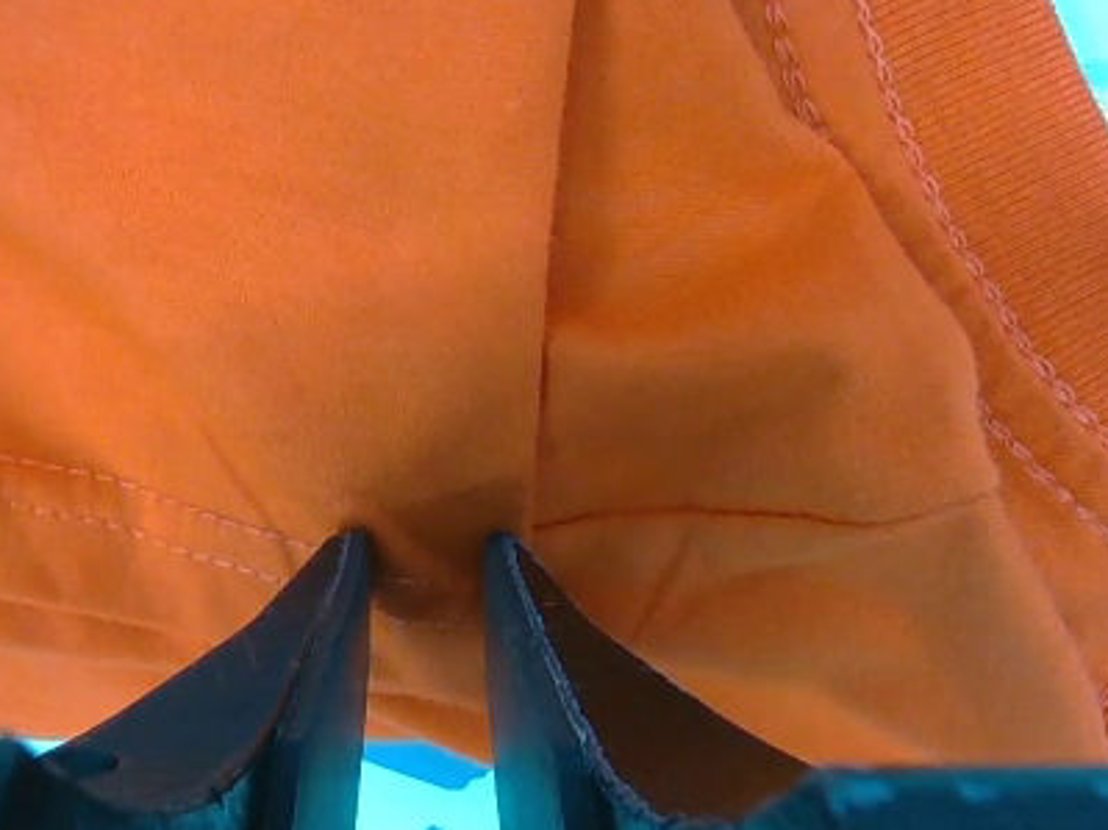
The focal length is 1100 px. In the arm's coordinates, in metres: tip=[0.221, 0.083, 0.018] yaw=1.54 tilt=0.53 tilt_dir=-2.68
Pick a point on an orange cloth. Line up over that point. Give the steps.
Orange cloth: at (106, 176)
Where the gripper would land: (423, 562)
Gap right in the image ≈ -0.039 m
Gap up in the image ≈ 0.052 m
Image right, in the arm's axes = (cos(yaw), sin(yaw)) = (cos(1.54), sin(1.54)) = (0.031, 1.000)
Image up, in the arm's axes = (-sin(yaw), cos(yaw)) = (-1.000, 0.031)
Move = gap right × image right + gap up × image up = -0.039 × (0.031, 1.000) + 0.052 × (-1.000, 0.031) = (-0.053, -0.037) m
Goal = tip + move = (0.221, 0.083) + (-0.053, -0.037) = (0.168, 0.046) m
Length of the move = √((-0.053)² + (-0.037)²) = 0.065 m
Lined up to begin with (within 0.02 m)? 0.065 ≥ 0.02, so no
